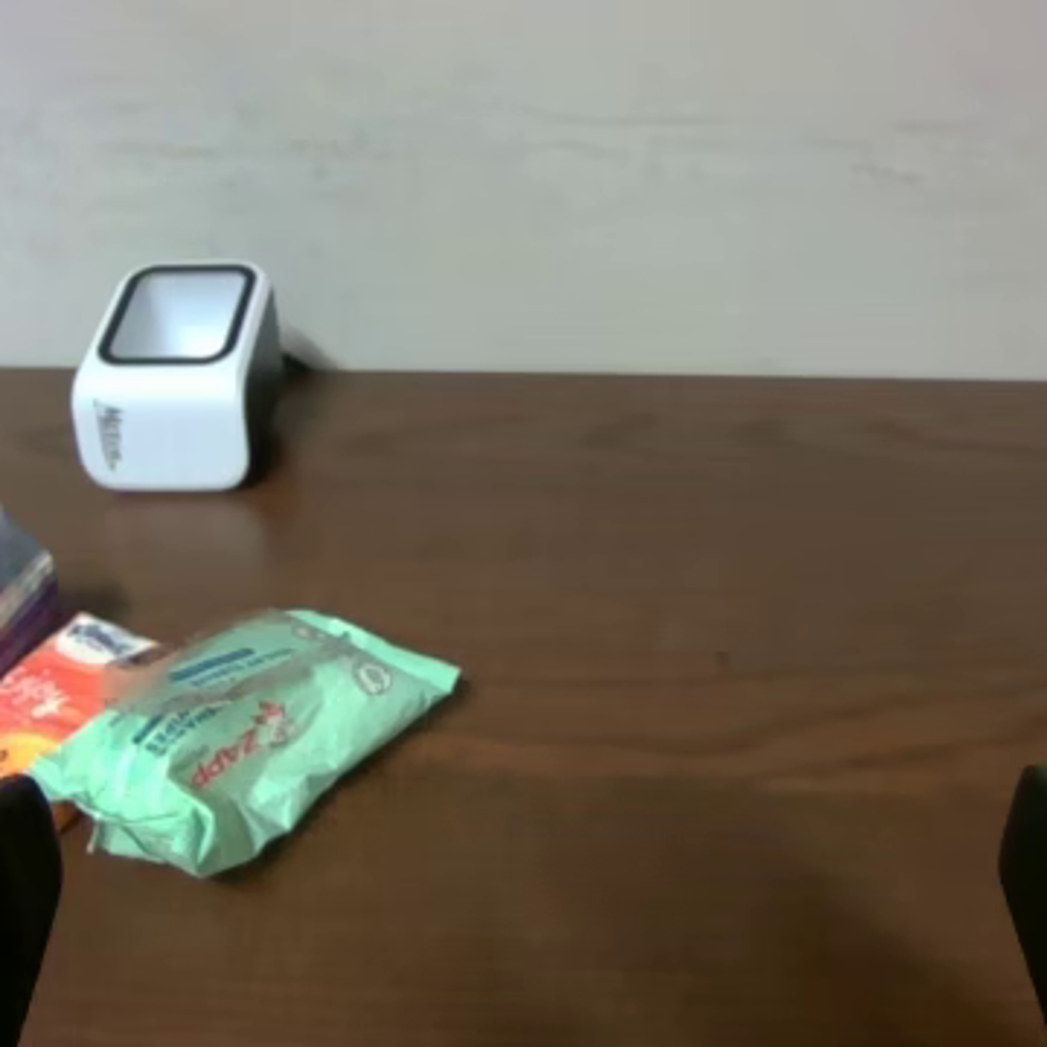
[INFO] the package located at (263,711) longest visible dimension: 11.0 cm
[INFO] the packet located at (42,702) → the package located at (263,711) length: 7.8 cm
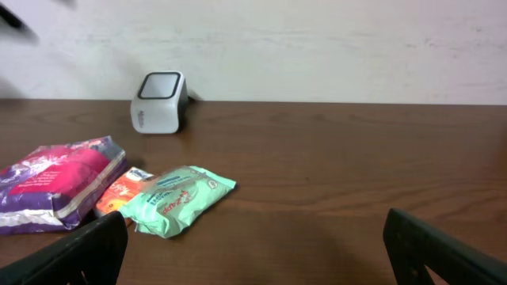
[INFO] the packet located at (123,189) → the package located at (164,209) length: 7.4 cm
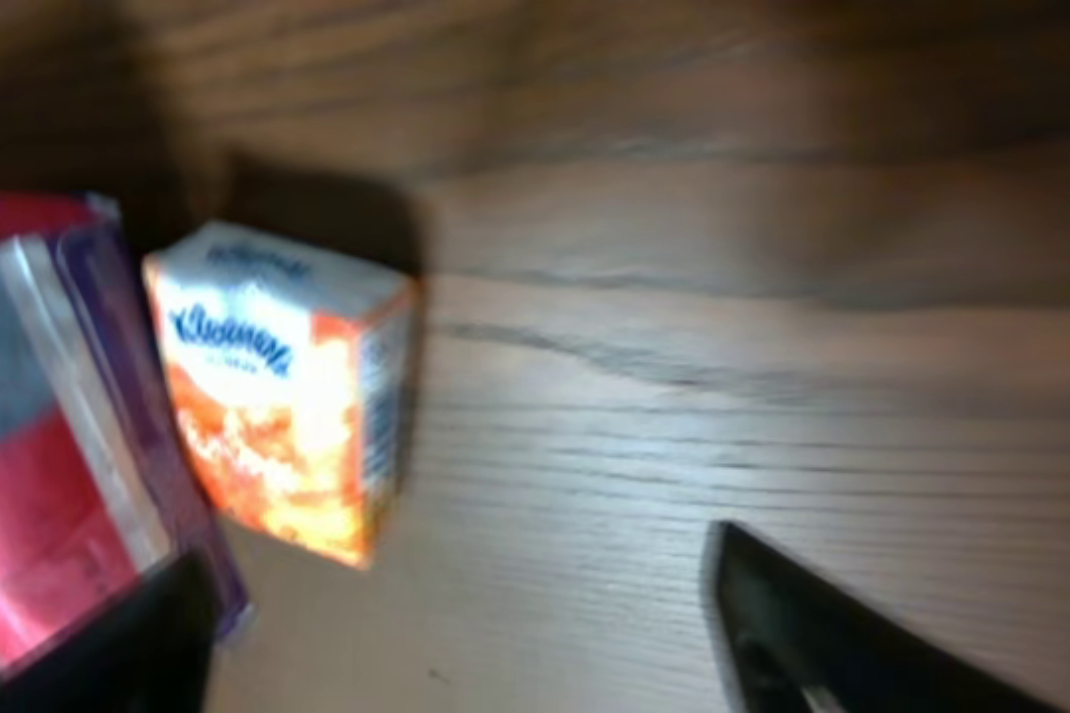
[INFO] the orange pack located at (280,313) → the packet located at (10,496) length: 6.6 cm
